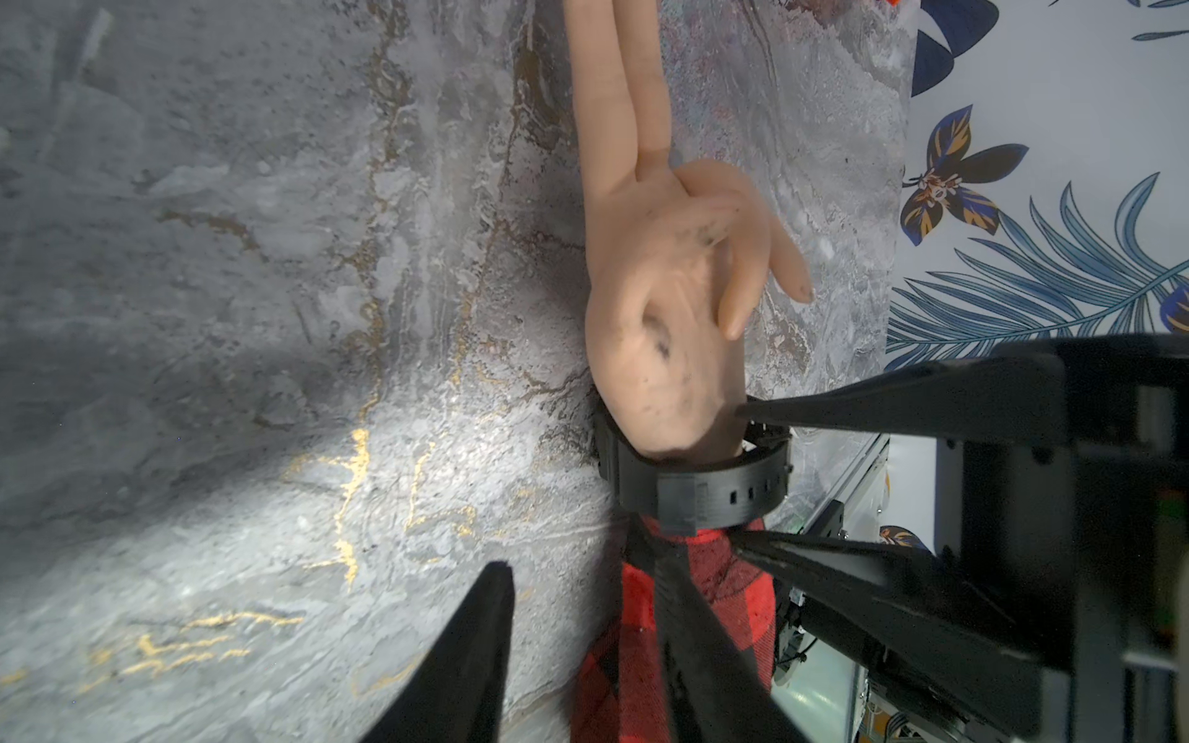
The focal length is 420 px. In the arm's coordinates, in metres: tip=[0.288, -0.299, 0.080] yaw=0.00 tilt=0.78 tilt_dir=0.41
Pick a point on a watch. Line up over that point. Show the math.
Watch: at (712, 496)
Where the gripper would land: (454, 479)
Error right in the picture ≈ 0.064 m
Error up in the picture ≈ -0.005 m
Picture right, in the arm's axes = (cos(yaw), sin(yaw)) = (cos(0.00), sin(0.00)) = (1.000, 0.000)
Picture up, in the arm's axes = (-sin(yaw), cos(yaw)) = (0.000, 1.000)
Move = error right · picture right + error up · picture up = 0.064 · (1.000, 0.000) + (-0.005) · (0.000, 1.000) = (0.064, -0.005) m
New position = tip + move = (0.288, -0.299) + (0.064, -0.005) = (0.352, -0.304) m
Distance to move = √(0.064² + (-0.005)²) = 0.064 m
Lined up before moving (within 0.02 m)? 0.064 ≥ 0.02, so no
